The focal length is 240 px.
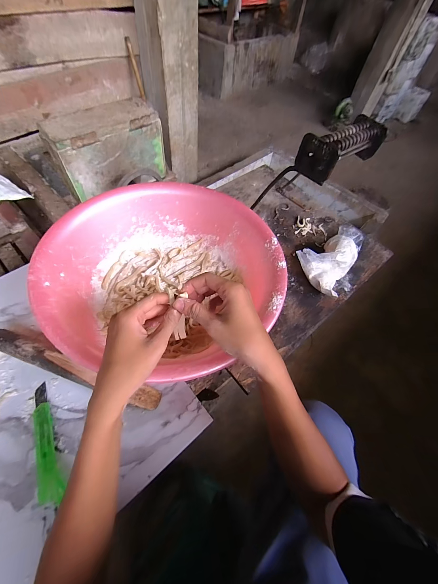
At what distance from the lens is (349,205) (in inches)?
71.13

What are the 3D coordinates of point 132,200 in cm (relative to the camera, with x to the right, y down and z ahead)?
(-18.3, -19.3, 50.3)

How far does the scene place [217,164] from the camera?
2194 mm

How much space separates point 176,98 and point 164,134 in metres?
0.206

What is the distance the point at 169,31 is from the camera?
3.915 ft

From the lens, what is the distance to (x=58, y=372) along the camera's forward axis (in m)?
0.375

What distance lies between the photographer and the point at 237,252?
52.6cm

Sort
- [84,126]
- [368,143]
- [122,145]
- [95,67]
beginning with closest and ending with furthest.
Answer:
[368,143] → [84,126] → [122,145] → [95,67]

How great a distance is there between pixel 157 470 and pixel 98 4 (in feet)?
6.073

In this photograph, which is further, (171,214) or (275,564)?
(171,214)

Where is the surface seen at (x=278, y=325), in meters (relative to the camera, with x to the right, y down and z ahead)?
(0.122, 0.070, 0.489)

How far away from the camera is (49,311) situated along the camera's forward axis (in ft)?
1.096

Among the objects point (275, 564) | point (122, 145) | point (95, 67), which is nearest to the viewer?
point (275, 564)

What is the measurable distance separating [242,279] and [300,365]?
1.095m

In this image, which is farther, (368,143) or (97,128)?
(97,128)

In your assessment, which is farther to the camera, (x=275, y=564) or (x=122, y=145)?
(x=122, y=145)

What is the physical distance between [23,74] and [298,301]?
61.43 inches

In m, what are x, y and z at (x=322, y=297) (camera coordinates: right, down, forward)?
(0.232, 0.012, 0.531)

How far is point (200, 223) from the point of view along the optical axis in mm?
556

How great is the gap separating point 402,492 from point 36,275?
1.926 m

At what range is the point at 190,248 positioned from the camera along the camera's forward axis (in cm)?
56.7

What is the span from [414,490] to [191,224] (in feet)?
5.828

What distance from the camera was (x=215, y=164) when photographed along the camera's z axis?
2196 millimetres
